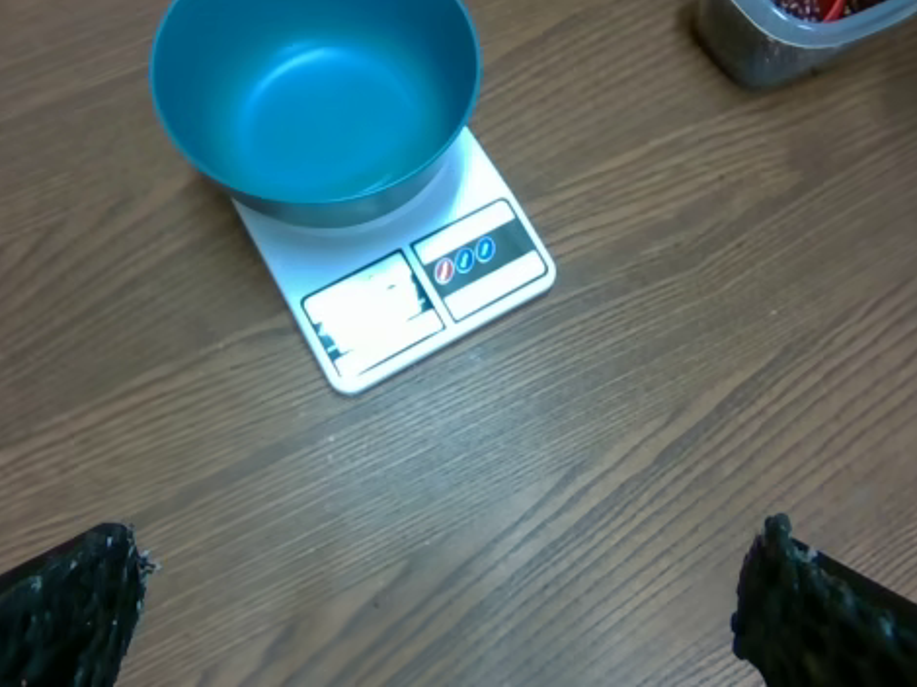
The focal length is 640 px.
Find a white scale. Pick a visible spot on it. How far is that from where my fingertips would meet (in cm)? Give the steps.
Where the fingertips would meet: at (445, 561), depth ≈ 9.5 cm
White scale: at (395, 283), depth ≈ 37.5 cm
Forward = object depth − fingertip depth = 37.5 − 9.5 = 28.0 cm
Right of the fingertips ≈ -3.2 cm
Down from the fingertips ≈ -6.5 cm
Straight-line distance = √(forward² + right² + down²) = √(28.0² + (-3.2)² + (-6.5)²) = 28.9 cm
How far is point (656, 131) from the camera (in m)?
0.440
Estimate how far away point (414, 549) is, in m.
0.349
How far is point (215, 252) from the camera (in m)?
0.396
